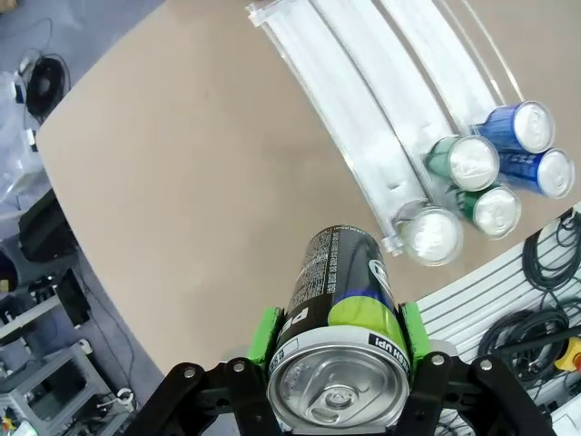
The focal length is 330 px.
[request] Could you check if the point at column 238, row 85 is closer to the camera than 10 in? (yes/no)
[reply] no
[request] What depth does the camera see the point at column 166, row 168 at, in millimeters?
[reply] 472 mm, roughly.
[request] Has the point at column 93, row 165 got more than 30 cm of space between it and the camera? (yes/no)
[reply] yes
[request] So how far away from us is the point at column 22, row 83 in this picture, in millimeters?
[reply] The point at column 22, row 83 sits about 1412 mm away.
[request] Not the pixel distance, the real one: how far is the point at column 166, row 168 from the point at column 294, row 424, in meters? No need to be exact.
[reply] Close to 0.44 m.
